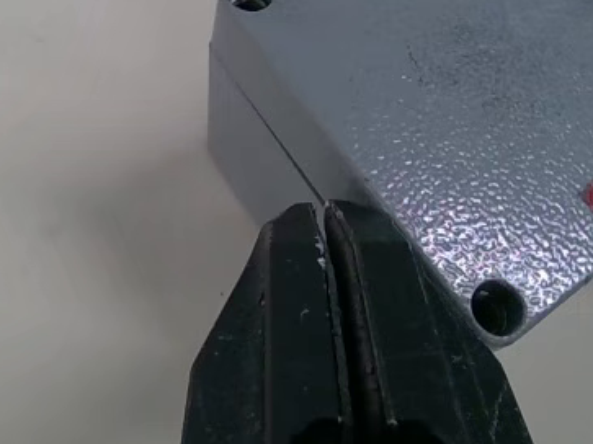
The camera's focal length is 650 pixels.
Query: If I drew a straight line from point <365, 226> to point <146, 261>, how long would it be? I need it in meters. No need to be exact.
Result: 0.06 m
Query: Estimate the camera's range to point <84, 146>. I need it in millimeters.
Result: 146 mm
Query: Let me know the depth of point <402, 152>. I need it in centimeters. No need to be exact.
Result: 10 cm
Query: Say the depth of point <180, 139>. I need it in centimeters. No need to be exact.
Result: 15 cm
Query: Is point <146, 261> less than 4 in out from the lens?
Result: No
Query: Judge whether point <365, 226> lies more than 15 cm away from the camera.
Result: No
